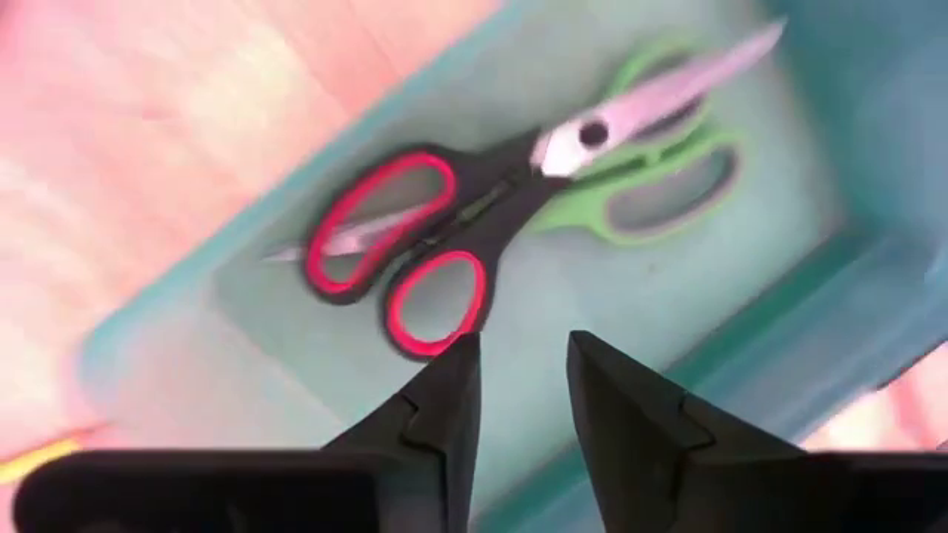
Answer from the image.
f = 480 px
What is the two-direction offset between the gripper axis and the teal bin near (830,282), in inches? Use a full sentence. The sideways and vertical offset from the gripper's axis to the teal bin near (830,282) is 6.0 inches right and 1.1 inches down.
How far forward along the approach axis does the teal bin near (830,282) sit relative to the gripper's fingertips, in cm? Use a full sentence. Projected onto the approach axis, the distance from the fingertips to the teal bin near (830,282) comes to 10.7 centimeters.
